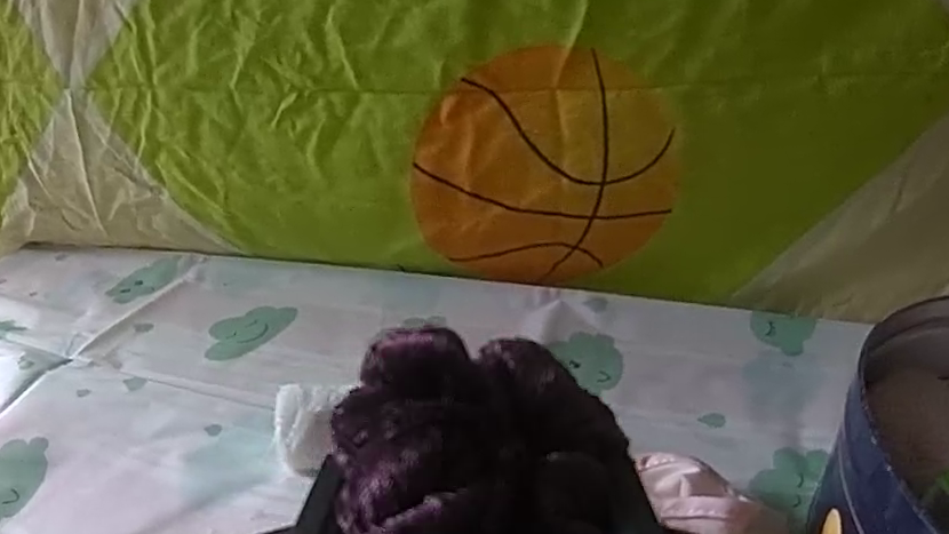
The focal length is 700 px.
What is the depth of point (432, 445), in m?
0.098
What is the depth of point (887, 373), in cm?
25.5
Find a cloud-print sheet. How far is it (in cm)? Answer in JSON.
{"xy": [48, 453], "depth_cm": 27.3}
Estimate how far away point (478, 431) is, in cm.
10.2
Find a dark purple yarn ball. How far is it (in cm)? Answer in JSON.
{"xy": [480, 468], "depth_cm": 9.8}
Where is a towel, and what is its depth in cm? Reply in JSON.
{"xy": [302, 406], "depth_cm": 26.8}
